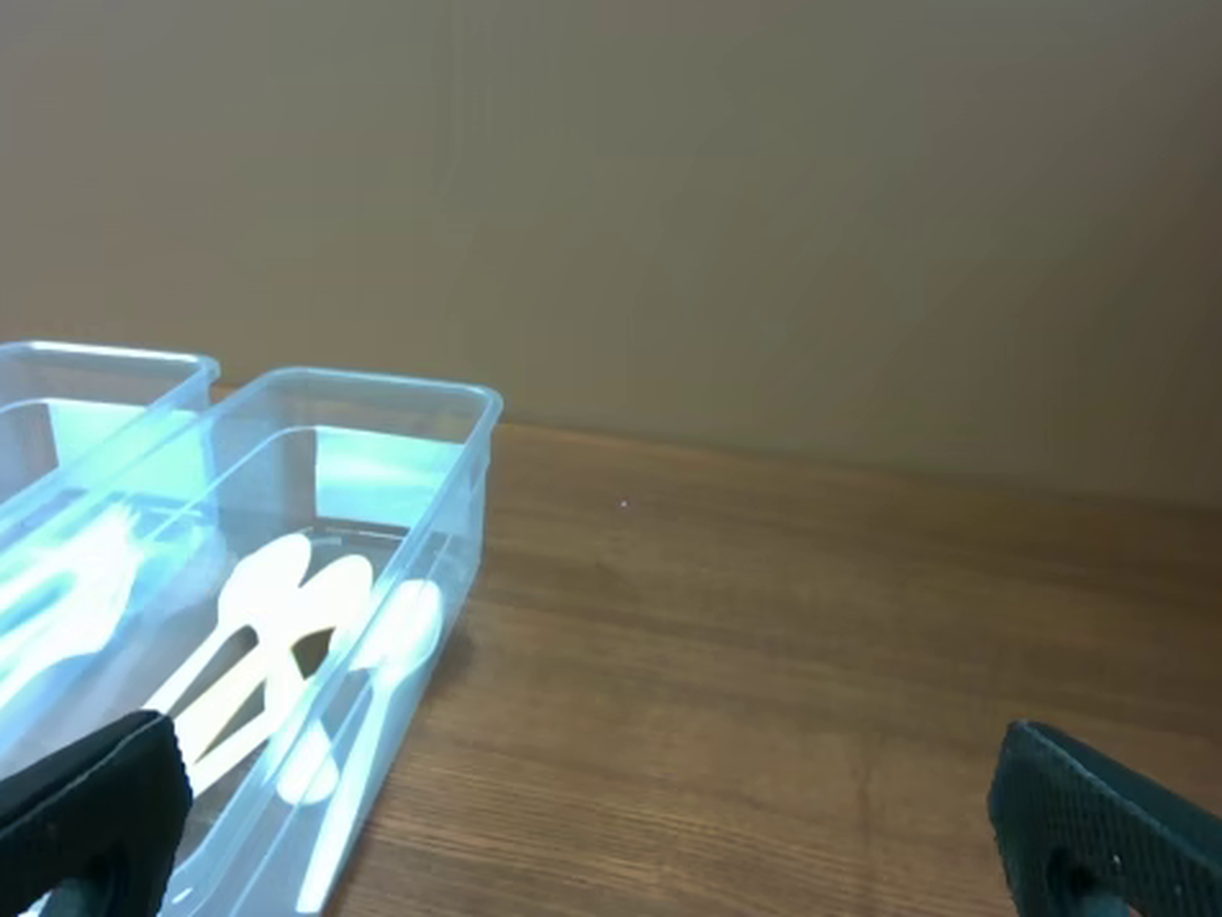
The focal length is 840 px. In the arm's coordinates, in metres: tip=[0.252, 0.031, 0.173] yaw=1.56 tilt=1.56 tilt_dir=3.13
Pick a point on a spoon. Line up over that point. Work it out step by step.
Spoon: at (268, 574)
Going straight down, the gripper lands: below the picture
Error right in the picture ≈ -0.147 m
Error up in the picture ≈ 0.273 m
Picture right, in the arm's axes = (cos(yaw), sin(yaw)) = (cos(1.56), sin(1.56)) = (0.011, 1.000)
Picture up, in the arm's axes = (-sin(yaw), cos(yaw)) = (-1.000, 0.011)
Move = error right · picture right + error up · picture up = -0.147 · (0.011, 1.000) + 0.273 · (-1.000, 0.011) = (-0.275, -0.144) m
New position = tip + move = (0.252, 0.031) + (-0.275, -0.144) = (-0.023, -0.113) m
Distance to move = √((-0.275)² + (-0.144)²) = 0.310 m
Lined up to begin with (within 0.02 m)? 0.310 ≥ 0.02, so no
